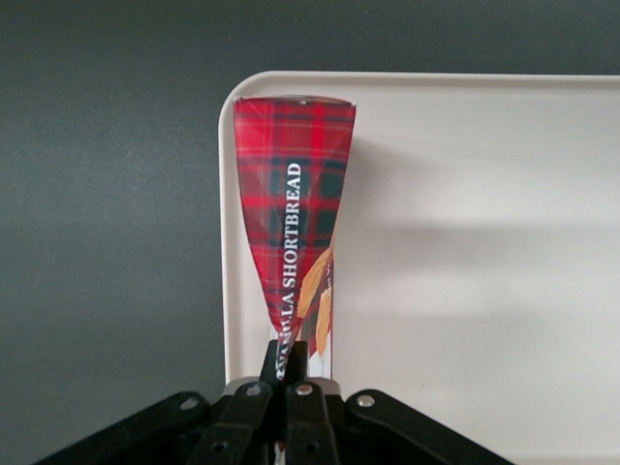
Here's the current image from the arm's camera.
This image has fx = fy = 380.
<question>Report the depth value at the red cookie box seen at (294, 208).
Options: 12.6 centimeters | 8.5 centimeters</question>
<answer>12.6 centimeters</answer>
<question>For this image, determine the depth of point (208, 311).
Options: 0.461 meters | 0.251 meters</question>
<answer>0.251 meters</answer>
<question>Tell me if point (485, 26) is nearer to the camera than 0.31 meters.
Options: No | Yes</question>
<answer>Yes</answer>
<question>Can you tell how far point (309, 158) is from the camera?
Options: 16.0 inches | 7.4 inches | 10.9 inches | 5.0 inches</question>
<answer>5.0 inches</answer>
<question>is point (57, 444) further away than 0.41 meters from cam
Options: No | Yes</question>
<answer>No</answer>
